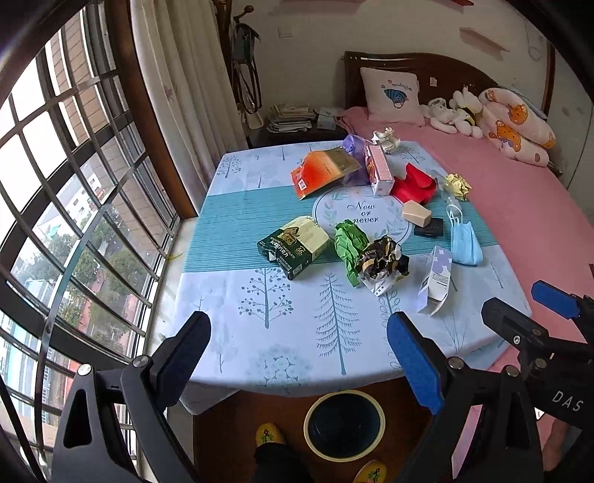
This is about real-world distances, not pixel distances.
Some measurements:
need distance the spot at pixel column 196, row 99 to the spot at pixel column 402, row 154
about 0.695 meters
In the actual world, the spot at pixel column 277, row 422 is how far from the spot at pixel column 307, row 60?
about 1.855 meters
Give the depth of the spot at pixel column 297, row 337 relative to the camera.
about 0.294 meters
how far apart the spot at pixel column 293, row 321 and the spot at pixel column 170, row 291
about 0.637 meters
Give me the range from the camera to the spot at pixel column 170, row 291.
about 0.747 meters
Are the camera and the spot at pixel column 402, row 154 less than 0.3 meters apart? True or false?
false
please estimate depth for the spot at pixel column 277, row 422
about 0.699 meters
